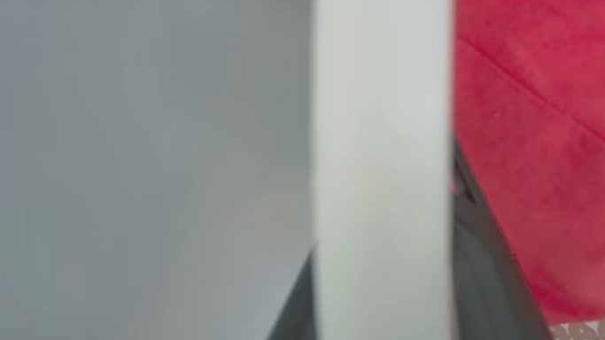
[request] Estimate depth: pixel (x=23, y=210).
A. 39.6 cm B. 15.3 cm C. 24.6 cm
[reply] C. 24.6 cm
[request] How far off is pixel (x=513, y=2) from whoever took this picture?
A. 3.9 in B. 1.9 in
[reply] A. 3.9 in
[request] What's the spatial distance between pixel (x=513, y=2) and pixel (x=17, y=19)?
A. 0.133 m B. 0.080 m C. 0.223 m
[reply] C. 0.223 m
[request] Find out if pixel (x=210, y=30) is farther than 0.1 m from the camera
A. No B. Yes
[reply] B. Yes
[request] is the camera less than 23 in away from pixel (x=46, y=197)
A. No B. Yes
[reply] B. Yes
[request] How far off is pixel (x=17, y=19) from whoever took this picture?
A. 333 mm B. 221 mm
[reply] B. 221 mm
